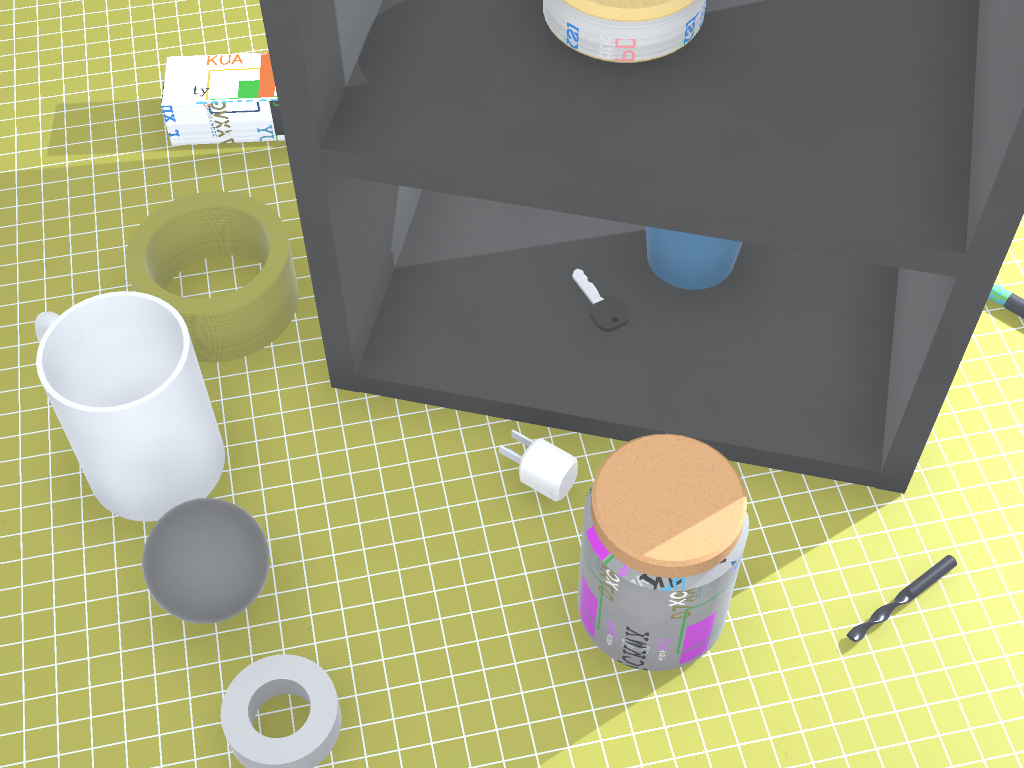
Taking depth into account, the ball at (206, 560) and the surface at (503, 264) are 283 mm apart.
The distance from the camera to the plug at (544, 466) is 794 mm.
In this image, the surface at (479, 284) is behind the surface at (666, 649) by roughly 161 mm.
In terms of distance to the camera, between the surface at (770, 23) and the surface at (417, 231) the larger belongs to the surface at (417, 231).
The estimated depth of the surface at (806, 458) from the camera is 809 mm.
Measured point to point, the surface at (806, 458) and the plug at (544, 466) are 151 mm apart.
